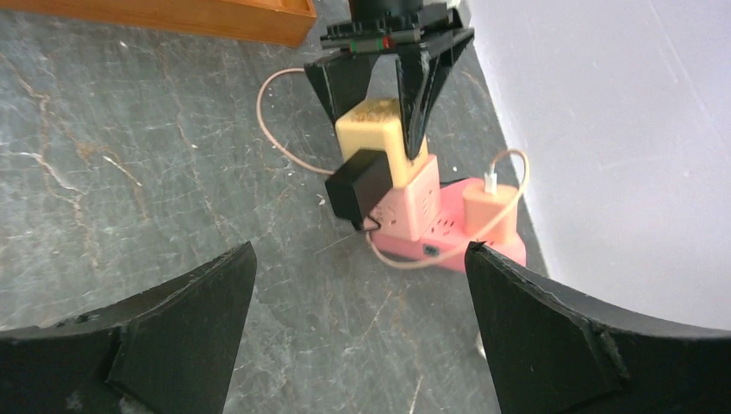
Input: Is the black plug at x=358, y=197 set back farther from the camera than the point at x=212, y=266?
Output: yes
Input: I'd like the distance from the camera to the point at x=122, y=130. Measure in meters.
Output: 0.294 meters
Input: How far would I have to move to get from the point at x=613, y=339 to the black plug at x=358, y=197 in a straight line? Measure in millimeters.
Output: 202 millimeters
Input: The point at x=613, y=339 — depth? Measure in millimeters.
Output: 62 millimeters
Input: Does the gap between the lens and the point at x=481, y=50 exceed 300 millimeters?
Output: yes
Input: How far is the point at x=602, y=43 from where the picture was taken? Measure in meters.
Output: 0.534 meters
